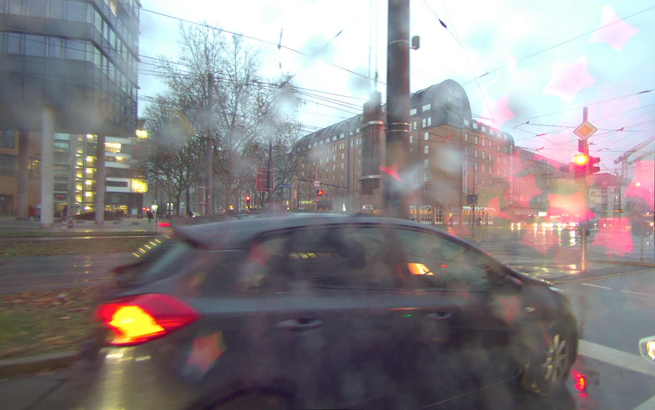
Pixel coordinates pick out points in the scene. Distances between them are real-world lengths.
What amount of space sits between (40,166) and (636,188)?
1492 inches

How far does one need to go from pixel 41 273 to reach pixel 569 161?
14.7 meters

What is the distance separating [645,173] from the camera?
30.1 feet

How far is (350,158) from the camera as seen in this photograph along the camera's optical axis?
6124mm

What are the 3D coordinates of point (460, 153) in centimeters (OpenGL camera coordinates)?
(2708, 1081, -6980)

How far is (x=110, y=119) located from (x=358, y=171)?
118ft

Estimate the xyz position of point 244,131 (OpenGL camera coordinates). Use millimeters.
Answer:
(-8561, 7225, -33449)

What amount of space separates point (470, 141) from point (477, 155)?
12.7 ft

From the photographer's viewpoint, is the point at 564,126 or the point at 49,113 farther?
the point at 49,113

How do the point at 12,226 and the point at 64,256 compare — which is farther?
the point at 12,226

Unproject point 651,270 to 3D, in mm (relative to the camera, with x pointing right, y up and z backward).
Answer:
(8981, -1685, -9371)

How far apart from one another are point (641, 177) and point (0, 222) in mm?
40328

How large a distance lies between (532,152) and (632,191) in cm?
267

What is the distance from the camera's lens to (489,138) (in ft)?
258

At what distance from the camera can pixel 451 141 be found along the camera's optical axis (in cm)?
6790

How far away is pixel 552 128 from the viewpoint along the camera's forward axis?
402 inches

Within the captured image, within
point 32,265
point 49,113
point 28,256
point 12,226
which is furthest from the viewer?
point 49,113

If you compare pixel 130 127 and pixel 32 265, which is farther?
pixel 130 127

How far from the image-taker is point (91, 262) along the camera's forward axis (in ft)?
32.1

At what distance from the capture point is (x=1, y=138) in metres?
52.1

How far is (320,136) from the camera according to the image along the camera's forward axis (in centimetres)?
2076

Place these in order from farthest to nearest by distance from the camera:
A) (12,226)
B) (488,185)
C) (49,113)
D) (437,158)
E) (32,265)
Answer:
1. (488,185)
2. (437,158)
3. (49,113)
4. (12,226)
5. (32,265)

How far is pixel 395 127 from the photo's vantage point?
608 centimetres
